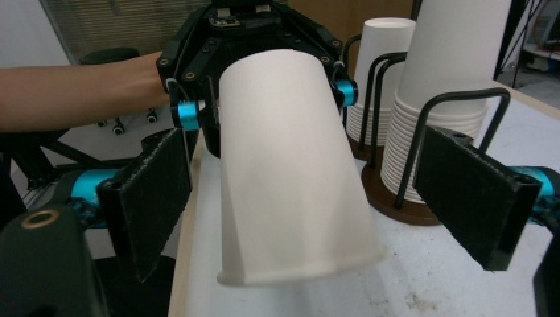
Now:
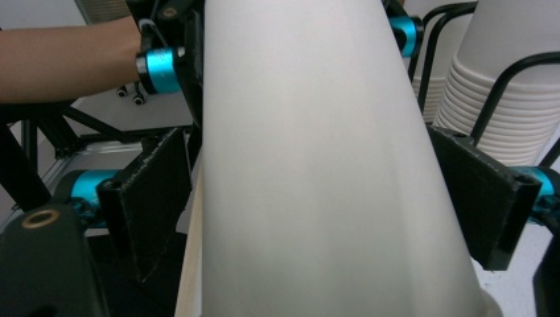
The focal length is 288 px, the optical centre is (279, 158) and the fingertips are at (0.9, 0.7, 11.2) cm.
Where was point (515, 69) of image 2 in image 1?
[432, 103]
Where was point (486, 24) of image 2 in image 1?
[412, 70]
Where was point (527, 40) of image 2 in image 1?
[439, 83]
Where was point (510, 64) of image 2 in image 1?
[429, 99]
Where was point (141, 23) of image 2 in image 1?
[168, 80]
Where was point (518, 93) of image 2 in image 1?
[436, 120]
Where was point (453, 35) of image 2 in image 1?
[393, 76]
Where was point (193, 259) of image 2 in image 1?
[184, 266]
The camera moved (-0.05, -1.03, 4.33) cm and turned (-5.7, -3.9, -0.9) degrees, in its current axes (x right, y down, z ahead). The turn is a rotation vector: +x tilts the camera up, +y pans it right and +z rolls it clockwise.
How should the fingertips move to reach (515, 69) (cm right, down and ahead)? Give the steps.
In image 1: (432, 103)
Lens distortion: small
Corrected for the turn = (432, 103) rotated by (5.7, 3.9, 0.9) degrees = (464, 72)
Parallax in x = 464 − 515 = -51 px
Pixels from centre = 464 − 279 = 185 px
Depth = (focal length × move right − pixels from centre × move ahead) ÷ parallax = (288 × (-0.05) − 185 × 4.33) ÷ (-51) = (-14.4 − 801.05) ÷ (-51) = -815.45 ÷ (-51) = 16.0 cm
Right of the camera ≈ 13.3 cm
Down from the camera ≈ -5.0 cm
From the fingertips = (right, down, depth) − fingertips = (13.3, -5.0, 16.0) − (0.9, 0.7, 11.2) = (12.4, -5.7, 4.8) cm
Between the fingers? no
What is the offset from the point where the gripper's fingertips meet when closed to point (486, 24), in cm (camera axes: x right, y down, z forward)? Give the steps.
In image 1: (412, 70)
Lens distortion: small
Corrected for the turn = (412, 70) rotated by (5.7, 3.9, 0.9) degrees = (444, 36)
Parallax in x = 444 − 486 = -42 px
Pixels from centre = 444 − 279 = 165 px
Depth = (focal length × move right − pixels from centre × move ahead) ÷ parallax = (288 × (-0.05) − 165 × 4.33) ÷ (-42) = (-14.4 − 714.45) ÷ (-42) = -728.85 ÷ (-42) = 17.4 cm
Right of the camera ≈ 12.7 cm
Down from the camera ≈ -8.1 cm
From the fingertips = (right, down, depth) − fingertips = (12.7, -8.1, 17.4) − (0.9, 0.7, 11.2) = (11.8, -8.8, 6.2) cm
Between the fingers? no
